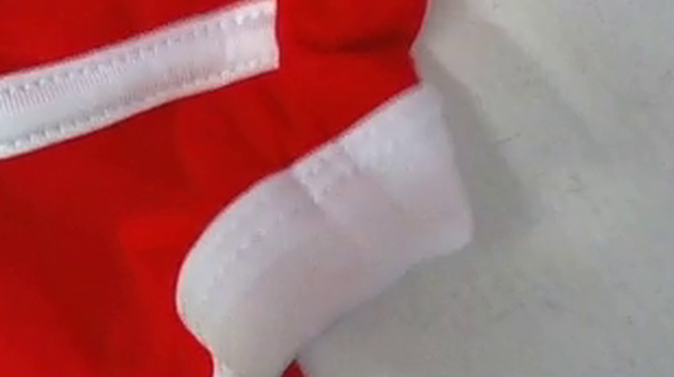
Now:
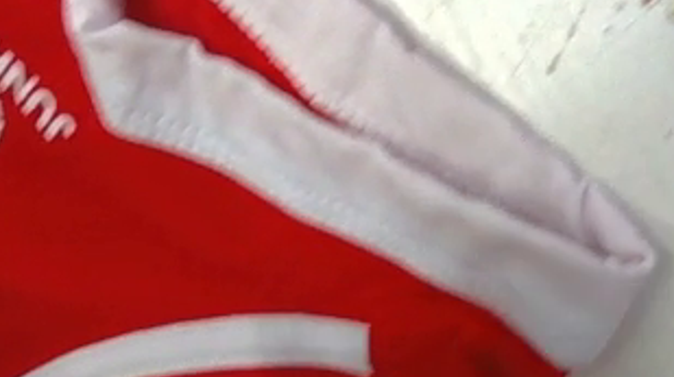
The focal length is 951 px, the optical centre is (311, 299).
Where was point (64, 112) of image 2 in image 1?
out of view
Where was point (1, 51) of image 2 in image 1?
out of view
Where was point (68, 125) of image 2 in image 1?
out of view
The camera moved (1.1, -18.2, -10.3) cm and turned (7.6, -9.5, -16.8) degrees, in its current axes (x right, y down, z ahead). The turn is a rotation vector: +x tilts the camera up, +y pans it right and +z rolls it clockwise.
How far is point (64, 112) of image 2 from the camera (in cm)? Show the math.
In image 1: out of view, so can't triangulate
Estimated depth ≈ 18.8 cm
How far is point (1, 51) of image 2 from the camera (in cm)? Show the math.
In image 1: out of view, so can't triangulate
Estimated depth ≈ 18.9 cm
